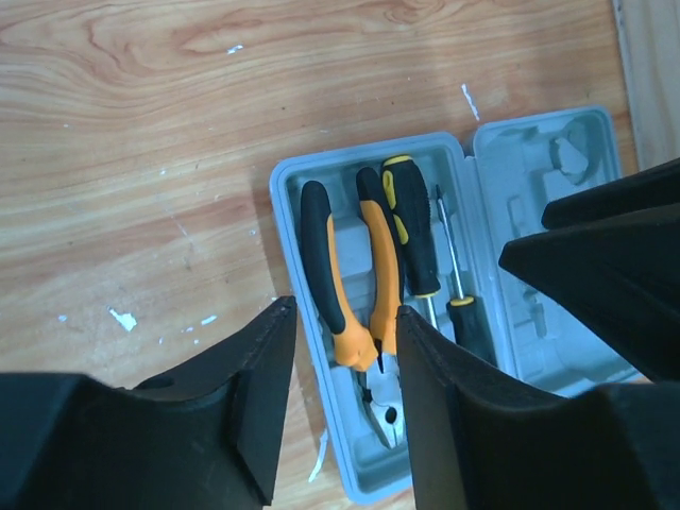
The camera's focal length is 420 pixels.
Query: In the actual world, the spot at <555, 98> is how far from the orange-and-black pliers @ <385, 268>?
[a] 0.280 m [b] 0.195 m [c] 0.135 m [d] 0.403 m
Result: b
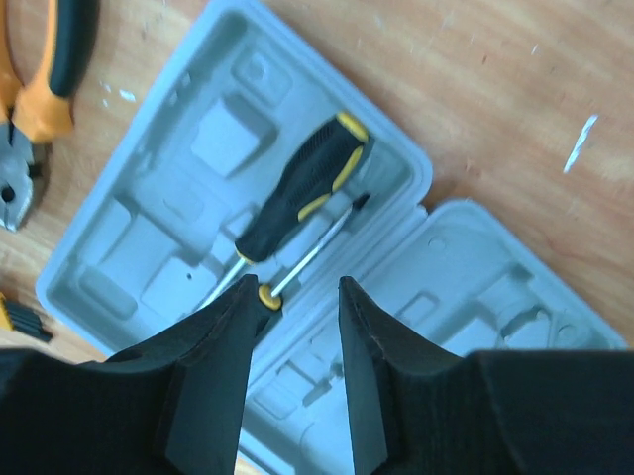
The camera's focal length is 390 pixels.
Query: In the actual world, the spot at <585, 310> is how far from the case @ <158, 208>?
[a] 0.335 m [b] 0.218 m [c] 0.516 m [d] 0.793 m
Result: b
